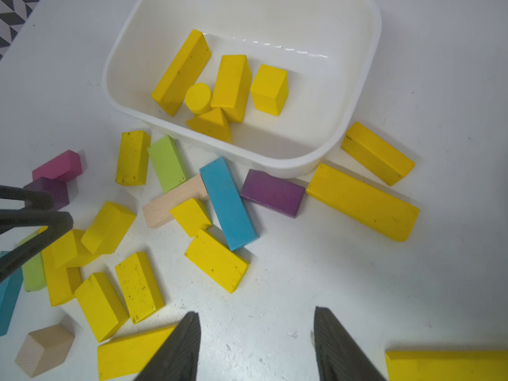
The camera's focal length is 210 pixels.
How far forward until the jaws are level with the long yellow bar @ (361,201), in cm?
11.0 cm

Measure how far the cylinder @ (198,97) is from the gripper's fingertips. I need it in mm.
207 mm

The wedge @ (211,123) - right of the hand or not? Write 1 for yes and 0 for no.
0

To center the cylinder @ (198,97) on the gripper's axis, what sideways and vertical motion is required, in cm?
5.0 cm to the left / 7.5 cm up

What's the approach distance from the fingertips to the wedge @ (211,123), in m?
0.172 m

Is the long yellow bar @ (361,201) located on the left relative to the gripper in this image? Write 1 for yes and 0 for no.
0

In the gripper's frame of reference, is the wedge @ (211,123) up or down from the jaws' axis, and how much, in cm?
5.3 cm up

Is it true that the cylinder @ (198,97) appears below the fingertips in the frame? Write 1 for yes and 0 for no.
0

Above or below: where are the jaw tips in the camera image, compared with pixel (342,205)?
below

